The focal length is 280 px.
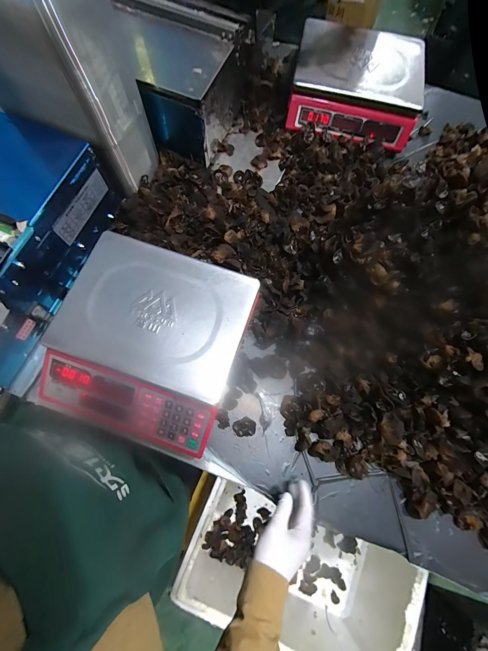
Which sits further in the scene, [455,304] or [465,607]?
[465,607]

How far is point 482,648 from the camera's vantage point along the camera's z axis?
999 mm

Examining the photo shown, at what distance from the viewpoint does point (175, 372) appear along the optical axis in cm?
42.2

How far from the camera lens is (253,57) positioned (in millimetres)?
795

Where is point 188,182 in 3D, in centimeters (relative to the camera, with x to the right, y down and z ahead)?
(-12.4, -31.7, 61.6)

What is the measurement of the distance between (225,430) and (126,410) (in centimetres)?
17.5

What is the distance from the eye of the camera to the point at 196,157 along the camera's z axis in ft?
2.04

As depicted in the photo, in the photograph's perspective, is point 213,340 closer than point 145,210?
Yes

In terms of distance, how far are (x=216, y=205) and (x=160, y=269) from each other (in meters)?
0.23

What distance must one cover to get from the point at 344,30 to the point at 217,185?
0.49m

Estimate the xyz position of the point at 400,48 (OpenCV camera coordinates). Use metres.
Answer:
(0.379, -0.671, 0.673)

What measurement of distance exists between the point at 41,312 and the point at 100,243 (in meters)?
0.16

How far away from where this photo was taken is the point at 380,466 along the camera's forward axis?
0.50 m

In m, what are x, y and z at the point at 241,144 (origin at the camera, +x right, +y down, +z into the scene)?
(-0.005, -0.457, 0.704)

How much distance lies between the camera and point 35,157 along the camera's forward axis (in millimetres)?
519

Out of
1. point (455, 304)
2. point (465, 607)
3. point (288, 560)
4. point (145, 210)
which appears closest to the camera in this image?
point (288, 560)

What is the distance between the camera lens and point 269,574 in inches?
13.40

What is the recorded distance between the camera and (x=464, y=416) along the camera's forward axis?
0.45 m

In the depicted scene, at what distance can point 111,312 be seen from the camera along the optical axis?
44.8 centimetres

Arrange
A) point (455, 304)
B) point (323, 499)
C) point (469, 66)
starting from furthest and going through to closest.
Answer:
point (469, 66)
point (323, 499)
point (455, 304)

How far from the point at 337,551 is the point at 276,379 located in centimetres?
74.6

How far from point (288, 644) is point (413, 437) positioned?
578mm
